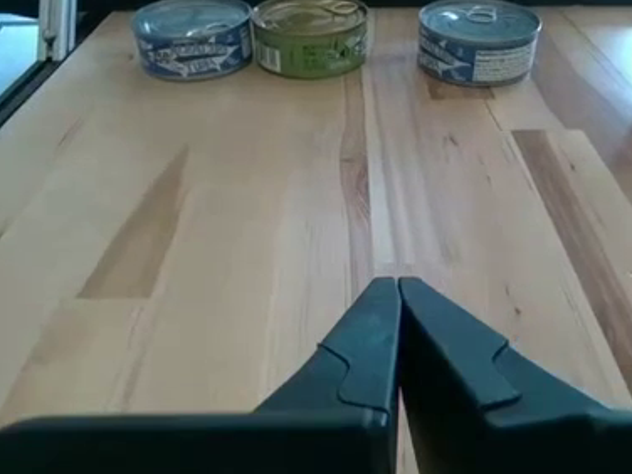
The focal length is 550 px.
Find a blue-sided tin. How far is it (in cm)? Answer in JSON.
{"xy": [194, 29], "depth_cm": 37.9}
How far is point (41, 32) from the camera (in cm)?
41.8
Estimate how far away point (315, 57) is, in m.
0.38
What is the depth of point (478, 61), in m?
0.36
